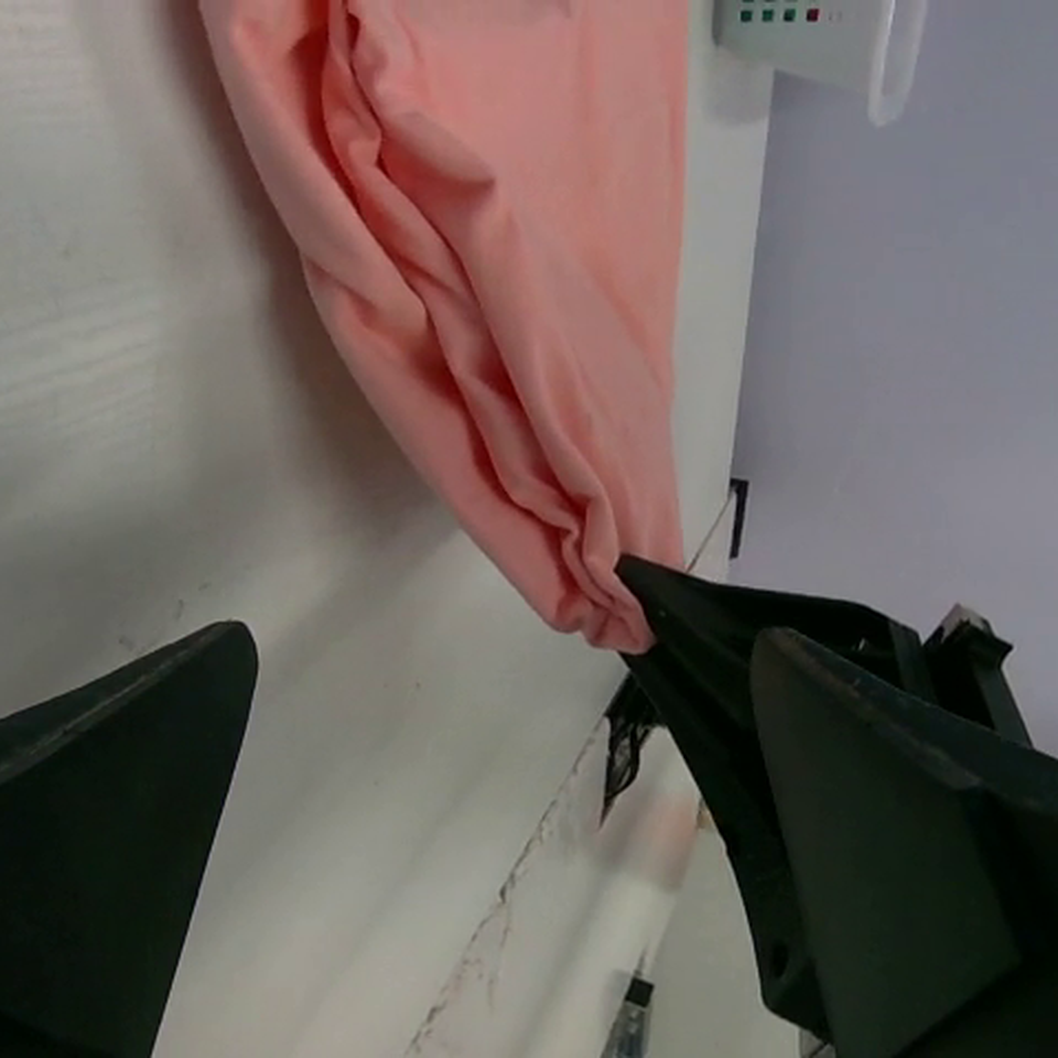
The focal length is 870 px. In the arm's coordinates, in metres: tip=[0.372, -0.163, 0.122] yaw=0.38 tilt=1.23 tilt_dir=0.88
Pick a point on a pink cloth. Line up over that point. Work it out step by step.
Pink cloth: at (470, 159)
Going straight down, the gripper lands at: (94, 552)
Error right in the picture: about 0.075 m
Error up in the picture: about 0.077 m
Picture right, in the arm's axes = (cos(yaw), sin(yaw)) = (cos(0.38), sin(0.38)) = (0.929, 0.371)
Picture up, in the arm's axes = (-sin(yaw), cos(yaw)) = (-0.371, 0.929)
Move = error right * picture right + error up * picture up = 0.075 * (0.929, 0.371) + 0.077 * (-0.371, 0.929) = (0.041, 0.099) m
Target = tip + move = (0.372, -0.163) + (0.041, 0.099) = (0.413, -0.064) m
Distance to move = sqrt(0.041^2 + 0.099^2) = 0.107 m
Lined up already (within 0.02 m)? 0.107 >= 0.02, so no
